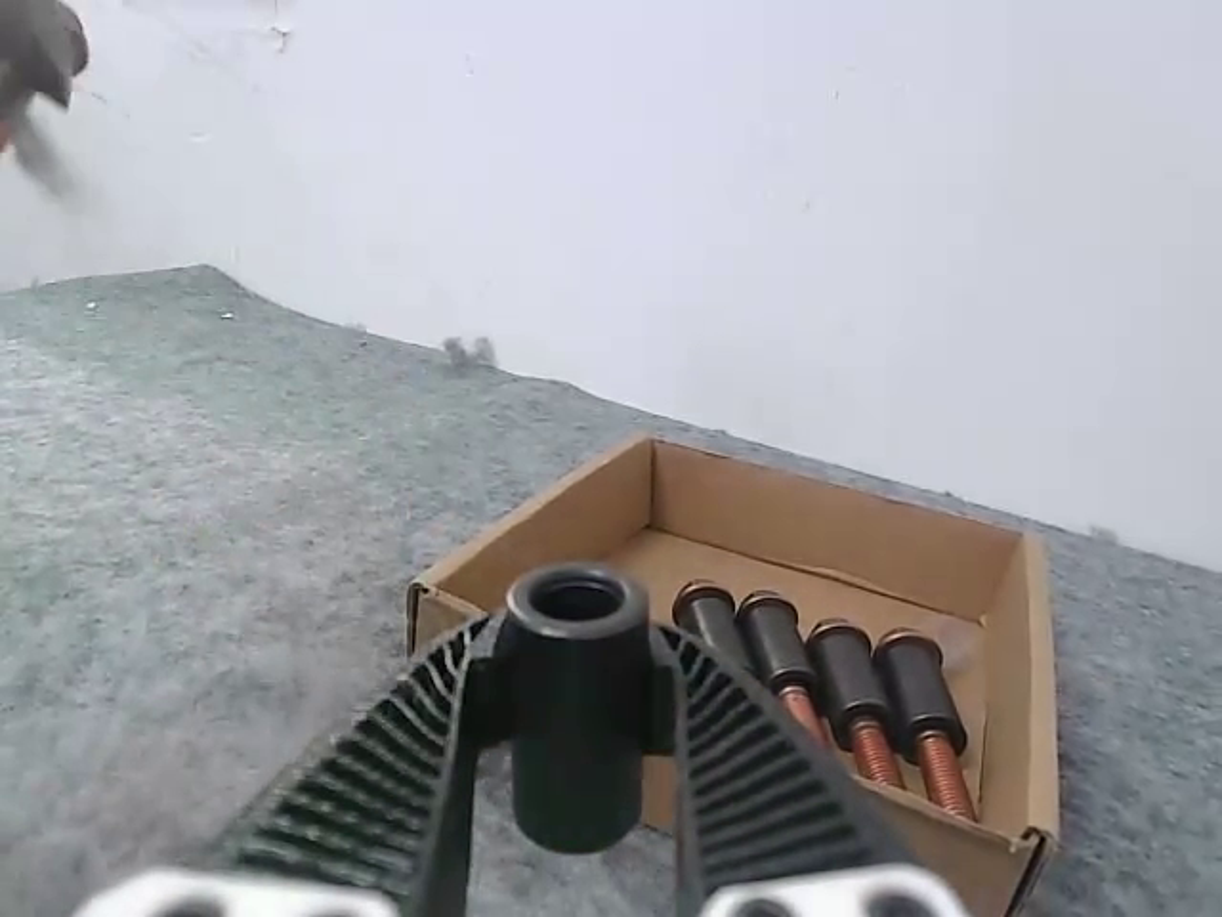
<question>how long is the black sleeve at x=573, y=696
Measure in centimeters.</question>
<answer>3.9</answer>
<question>What's the range from the camera to the black sleeve at x=573, y=696, in centimeters?</question>
<answer>10.9</answer>
<question>Can you estimate how wide the black sleeve at x=573, y=696 actually is, in centimeters?</question>
<answer>2.0</answer>
<question>How far is the box at x=850, y=553 from me, looking through this camera, in centimeters?</question>
<answer>33.4</answer>
